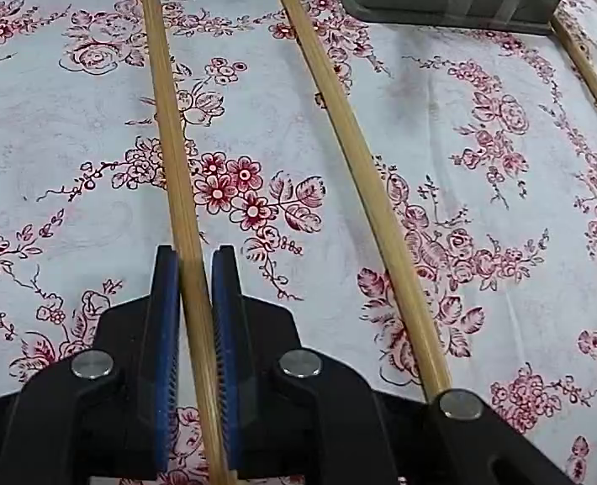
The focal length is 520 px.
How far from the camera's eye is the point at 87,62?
156 millimetres

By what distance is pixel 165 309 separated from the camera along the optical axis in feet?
0.322

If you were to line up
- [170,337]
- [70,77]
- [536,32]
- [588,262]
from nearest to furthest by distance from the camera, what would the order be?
[170,337] < [70,77] < [588,262] < [536,32]

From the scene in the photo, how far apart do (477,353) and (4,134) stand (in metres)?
0.154

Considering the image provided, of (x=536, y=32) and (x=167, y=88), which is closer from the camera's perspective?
(x=167, y=88)

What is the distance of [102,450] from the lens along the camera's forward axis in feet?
0.227

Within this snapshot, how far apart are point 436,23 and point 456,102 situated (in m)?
0.052

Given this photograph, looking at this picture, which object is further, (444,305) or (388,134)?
(388,134)

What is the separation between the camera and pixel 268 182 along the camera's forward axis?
0.153 meters

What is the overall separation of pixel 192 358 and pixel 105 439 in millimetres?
50

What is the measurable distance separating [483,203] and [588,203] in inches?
2.22

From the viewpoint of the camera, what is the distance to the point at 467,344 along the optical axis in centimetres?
14.4

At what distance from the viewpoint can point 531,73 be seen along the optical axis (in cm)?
21.8

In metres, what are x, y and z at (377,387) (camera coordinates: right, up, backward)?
(0.022, -0.038, -0.132)

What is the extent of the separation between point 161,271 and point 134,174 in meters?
0.043

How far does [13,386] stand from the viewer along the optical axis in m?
0.106

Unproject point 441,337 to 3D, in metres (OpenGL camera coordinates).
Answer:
(0.041, -0.028, -0.143)

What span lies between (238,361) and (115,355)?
0.84 inches

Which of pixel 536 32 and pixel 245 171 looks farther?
pixel 536 32

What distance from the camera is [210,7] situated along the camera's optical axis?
0.185m

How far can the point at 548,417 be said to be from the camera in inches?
5.47

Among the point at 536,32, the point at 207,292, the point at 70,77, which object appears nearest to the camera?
the point at 207,292

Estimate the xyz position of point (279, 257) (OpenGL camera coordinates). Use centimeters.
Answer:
(-0.5, -0.4, -14.2)
